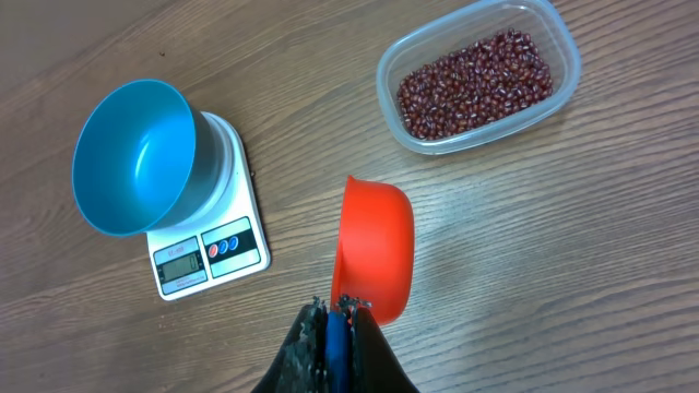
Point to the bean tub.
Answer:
(569, 81)

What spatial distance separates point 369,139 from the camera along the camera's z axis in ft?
1.302

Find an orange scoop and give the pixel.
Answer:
[375,251]

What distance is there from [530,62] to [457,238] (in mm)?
174

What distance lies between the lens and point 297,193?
0.412 m

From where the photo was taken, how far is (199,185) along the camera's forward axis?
358 millimetres

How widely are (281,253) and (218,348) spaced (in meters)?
0.133

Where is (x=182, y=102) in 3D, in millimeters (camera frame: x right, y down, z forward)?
(-177, -100, 381)

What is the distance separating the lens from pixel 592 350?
29.9 cm

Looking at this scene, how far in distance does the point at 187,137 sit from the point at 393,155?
244mm

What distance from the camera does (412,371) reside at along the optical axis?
34.0cm

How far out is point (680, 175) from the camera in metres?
0.302

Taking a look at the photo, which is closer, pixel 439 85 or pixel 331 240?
pixel 439 85

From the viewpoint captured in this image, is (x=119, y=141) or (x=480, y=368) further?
(x=119, y=141)

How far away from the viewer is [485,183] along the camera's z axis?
1.148 ft

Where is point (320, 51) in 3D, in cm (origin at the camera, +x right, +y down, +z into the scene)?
(-3.2, -17.7, 43.7)

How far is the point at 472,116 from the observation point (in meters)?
0.316

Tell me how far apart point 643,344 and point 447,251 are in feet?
0.561

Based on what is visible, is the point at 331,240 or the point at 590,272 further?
the point at 331,240
